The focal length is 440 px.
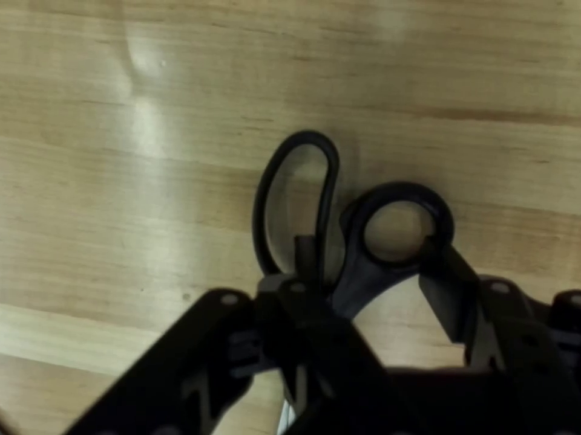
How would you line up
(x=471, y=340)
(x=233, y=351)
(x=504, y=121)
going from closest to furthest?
(x=233, y=351)
(x=471, y=340)
(x=504, y=121)

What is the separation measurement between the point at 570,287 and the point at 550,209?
33 millimetres

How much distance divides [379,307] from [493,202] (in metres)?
0.06

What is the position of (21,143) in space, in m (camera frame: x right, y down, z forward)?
(-0.117, -0.032, 0.193)

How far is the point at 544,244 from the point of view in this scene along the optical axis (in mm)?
172

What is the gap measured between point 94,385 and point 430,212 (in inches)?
6.87

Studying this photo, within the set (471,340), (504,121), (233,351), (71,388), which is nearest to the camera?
(233,351)

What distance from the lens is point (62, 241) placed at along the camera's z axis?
20.0cm

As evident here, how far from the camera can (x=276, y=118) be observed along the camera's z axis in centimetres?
17.6

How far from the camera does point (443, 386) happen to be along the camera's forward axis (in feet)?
0.30

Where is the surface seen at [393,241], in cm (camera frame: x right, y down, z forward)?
(4.2, 1.0, 17.9)

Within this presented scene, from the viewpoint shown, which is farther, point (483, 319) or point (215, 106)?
point (215, 106)

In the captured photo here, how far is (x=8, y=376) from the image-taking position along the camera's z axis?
21.9 cm

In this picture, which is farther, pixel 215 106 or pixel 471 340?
pixel 215 106

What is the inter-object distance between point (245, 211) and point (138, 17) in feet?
0.29

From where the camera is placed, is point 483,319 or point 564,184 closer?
point 483,319

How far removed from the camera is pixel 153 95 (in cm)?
18.1

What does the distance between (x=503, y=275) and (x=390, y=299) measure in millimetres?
45

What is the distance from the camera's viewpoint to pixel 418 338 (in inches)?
7.38

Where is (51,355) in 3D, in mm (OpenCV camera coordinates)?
(-114, 66, 213)

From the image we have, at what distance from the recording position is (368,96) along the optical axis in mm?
170

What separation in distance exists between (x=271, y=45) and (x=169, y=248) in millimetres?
95

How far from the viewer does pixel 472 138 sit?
0.550ft
